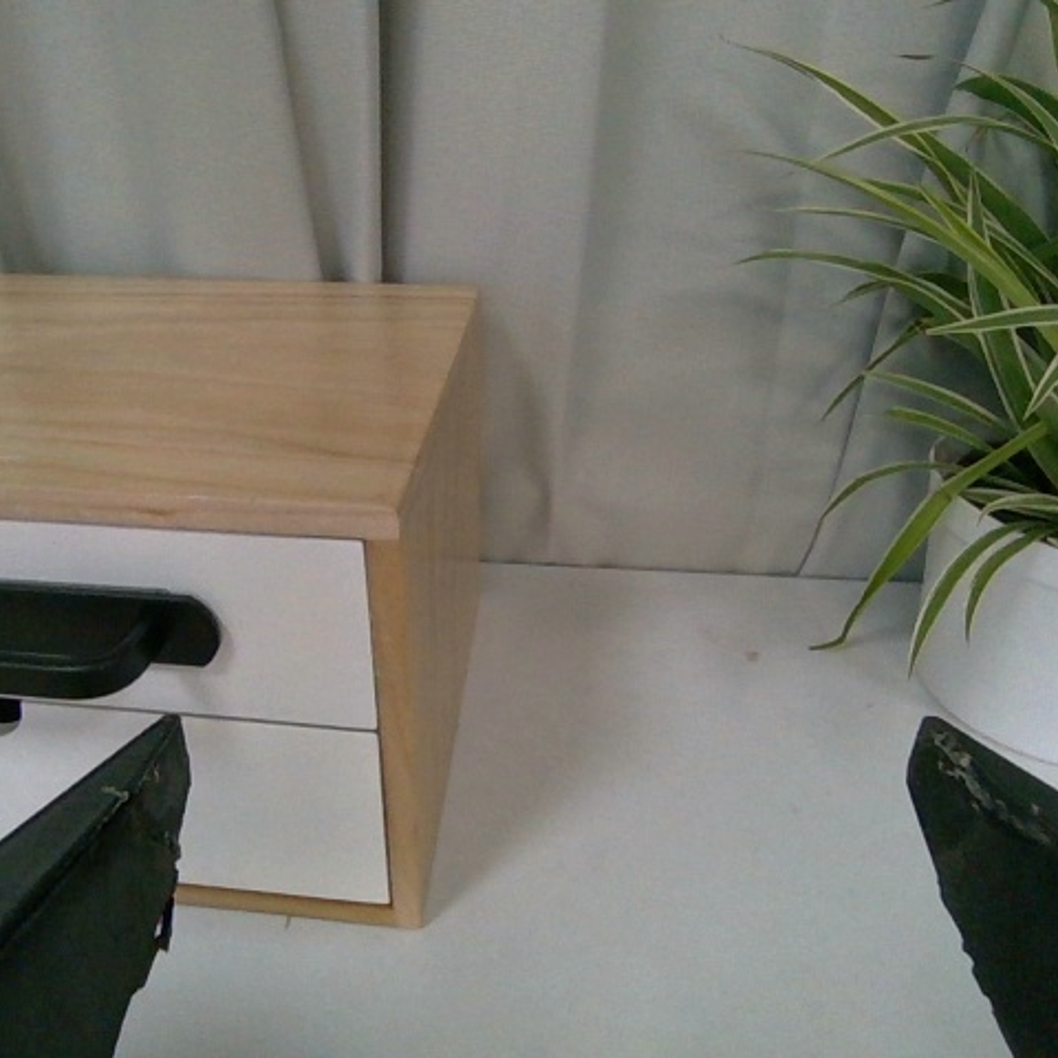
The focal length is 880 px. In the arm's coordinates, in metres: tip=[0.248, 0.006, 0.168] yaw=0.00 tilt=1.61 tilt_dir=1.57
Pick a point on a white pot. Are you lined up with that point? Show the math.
White pot: at (1054, 651)
Spot straight below the gripper: below the picture
Error right in the picture: about 0.286 m
Error up in the picture: about 0.282 m
Picture right, in the arm's axes = (cos(yaw), sin(yaw)) = (cos(0.00), sin(0.00)) = (1.000, 0.000)
Picture up, in the arm's axes = (-sin(yaw), cos(yaw)) = (0.000, 1.000)
Move = error right * picture right + error up * picture up = 0.286 * (1.000, 0.000) + 0.282 * (0.000, 1.000) = (0.286, 0.282) m
Goal = tip + move = (0.248, 0.006) + (0.286, 0.282) = (0.534, 0.288) m
Distance to move = sqrt(0.286^2 + 0.282^2) = 0.402 m
Lined up (within 0.02 m)? 0.402 >= 0.02, so no
